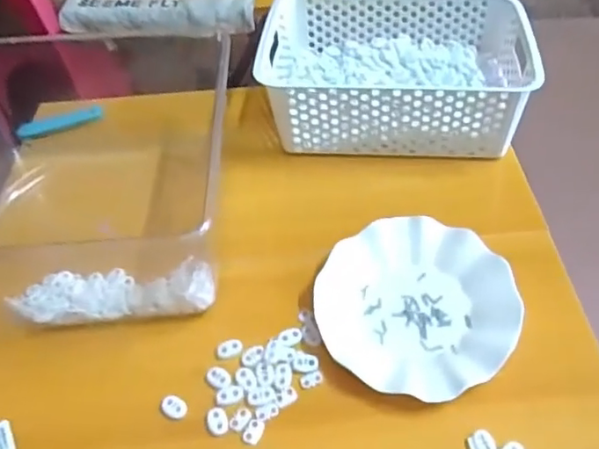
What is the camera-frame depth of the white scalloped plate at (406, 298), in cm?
52.9
